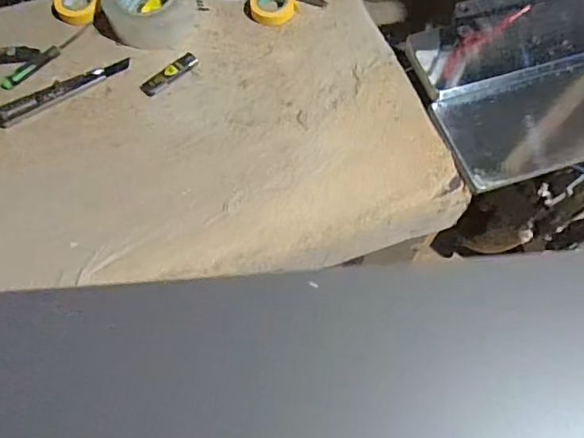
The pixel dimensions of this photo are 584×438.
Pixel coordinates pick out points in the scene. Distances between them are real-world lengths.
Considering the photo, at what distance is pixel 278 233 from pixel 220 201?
3.20 inches

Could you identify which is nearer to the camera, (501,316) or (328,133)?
(328,133)

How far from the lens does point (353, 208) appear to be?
612mm

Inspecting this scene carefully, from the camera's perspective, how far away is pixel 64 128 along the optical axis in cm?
64.8

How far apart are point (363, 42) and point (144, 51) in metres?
0.306

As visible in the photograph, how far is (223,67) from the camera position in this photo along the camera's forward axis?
68.9 cm

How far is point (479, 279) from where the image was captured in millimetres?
1011

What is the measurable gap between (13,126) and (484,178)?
602 millimetres

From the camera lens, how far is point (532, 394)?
1.055 meters

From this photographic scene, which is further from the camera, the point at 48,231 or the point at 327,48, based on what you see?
the point at 327,48

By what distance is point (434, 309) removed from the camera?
41.93 inches

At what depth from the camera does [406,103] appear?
0.674 meters

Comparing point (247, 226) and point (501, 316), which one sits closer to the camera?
point (247, 226)

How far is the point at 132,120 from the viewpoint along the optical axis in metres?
0.659

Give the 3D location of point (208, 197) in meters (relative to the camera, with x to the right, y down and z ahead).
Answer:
(-0.101, -0.026, 0.614)

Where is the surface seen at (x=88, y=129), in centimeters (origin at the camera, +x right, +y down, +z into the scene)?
(-26.4, -11.6, 65.1)

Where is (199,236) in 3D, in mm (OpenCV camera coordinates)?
(-108, 21, 593)

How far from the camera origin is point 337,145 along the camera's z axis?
0.645 metres

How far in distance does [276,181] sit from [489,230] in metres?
0.921

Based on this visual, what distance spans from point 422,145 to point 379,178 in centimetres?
7.5

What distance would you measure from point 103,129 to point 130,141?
1.61 inches

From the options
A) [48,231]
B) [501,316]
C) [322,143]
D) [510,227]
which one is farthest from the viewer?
[510,227]

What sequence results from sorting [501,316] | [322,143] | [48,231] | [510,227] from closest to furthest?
[48,231]
[322,143]
[501,316]
[510,227]
